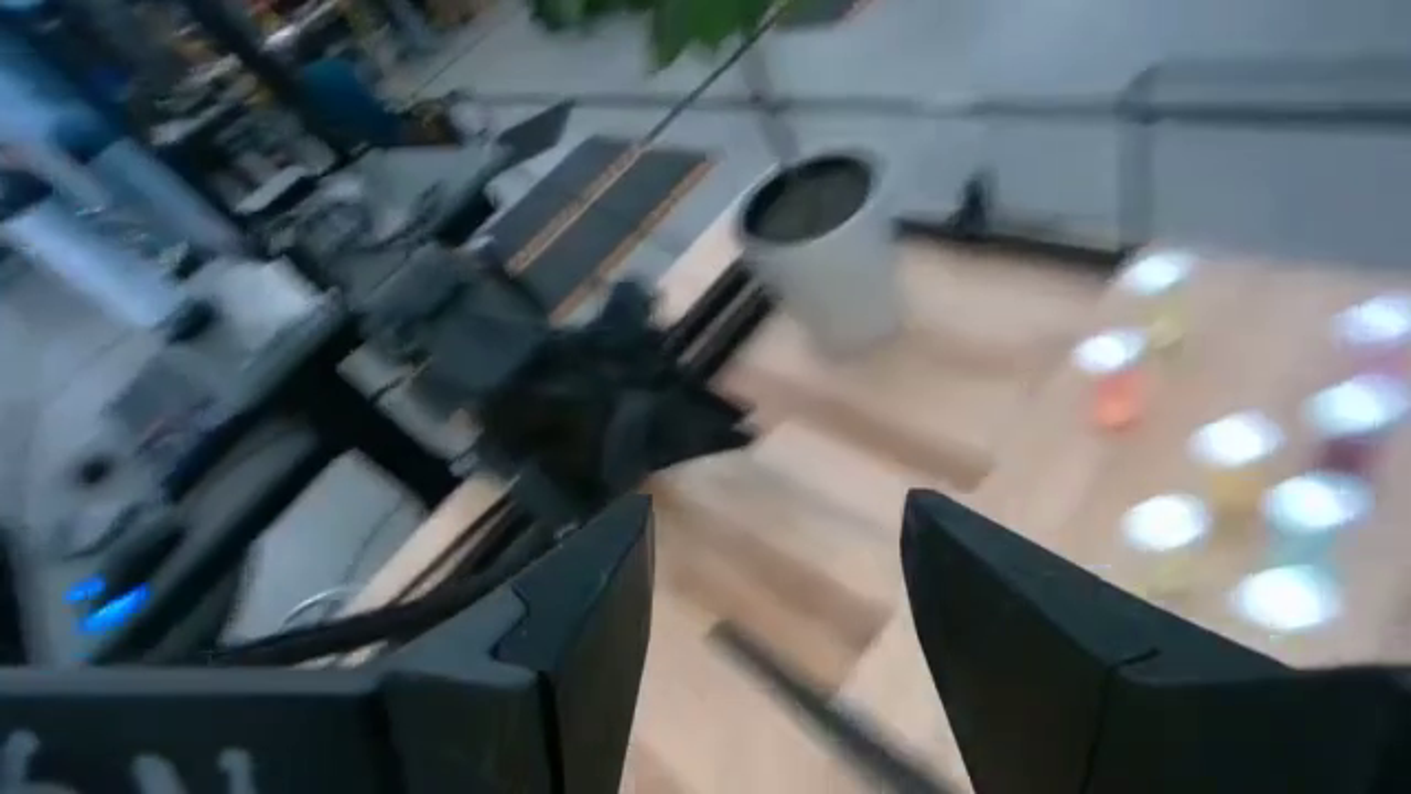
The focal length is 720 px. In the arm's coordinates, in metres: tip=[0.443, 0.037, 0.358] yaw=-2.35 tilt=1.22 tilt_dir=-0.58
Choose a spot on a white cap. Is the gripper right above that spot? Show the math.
White cap: at (1169, 521)
Where the gripper would land: below the image
Error right in the image ≈ 0.093 m
Error up in the image ≈ 0.137 m
Image right, in the arm's axes = (cos(yaw), sin(yaw)) = (cos(-2.35), sin(-2.35)) = (-0.703, -0.711)
Image up, in the arm's axes = (-sin(yaw), cos(yaw)) = (0.711, -0.703)
Move = error right × image right + error up × image up = 0.093 × (-0.703, -0.711) + 0.137 × (0.711, -0.703) = (0.032, -0.162) m
Goal = tip + move = (0.443, 0.037) + (0.032, -0.162) = (0.475, -0.125) m
Length of the move = √(0.032² + (-0.162)²) = 0.165 m
Lined up (within 0.02 m)? 0.165 ≥ 0.02, so no
